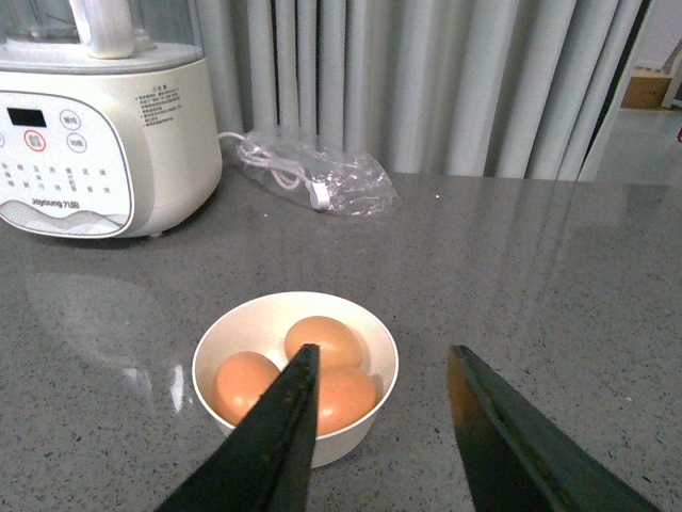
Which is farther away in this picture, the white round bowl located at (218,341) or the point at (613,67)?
the point at (613,67)

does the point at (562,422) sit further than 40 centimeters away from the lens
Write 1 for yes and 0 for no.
0

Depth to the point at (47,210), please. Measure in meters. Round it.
approx. 0.39 meters

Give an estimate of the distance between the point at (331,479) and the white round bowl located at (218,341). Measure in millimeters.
approx. 104 millimeters

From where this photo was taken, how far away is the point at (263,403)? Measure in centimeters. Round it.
approx. 8 centimeters

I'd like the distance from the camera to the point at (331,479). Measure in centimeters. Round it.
approx. 23 centimeters

